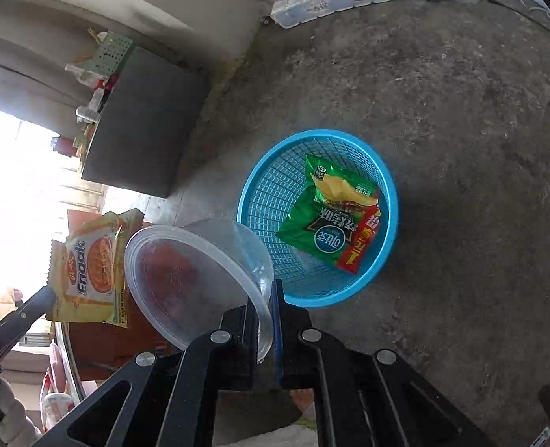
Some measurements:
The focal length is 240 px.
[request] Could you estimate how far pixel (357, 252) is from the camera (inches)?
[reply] 16.2 inches
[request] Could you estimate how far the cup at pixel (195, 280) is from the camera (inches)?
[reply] 5.6 inches
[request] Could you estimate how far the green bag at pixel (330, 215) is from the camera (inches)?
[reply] 17.3 inches
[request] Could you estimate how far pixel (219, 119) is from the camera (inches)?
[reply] 33.4 inches
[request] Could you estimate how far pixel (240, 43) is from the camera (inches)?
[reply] 32.6 inches
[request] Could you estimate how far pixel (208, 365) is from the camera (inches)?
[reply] 2.4 inches
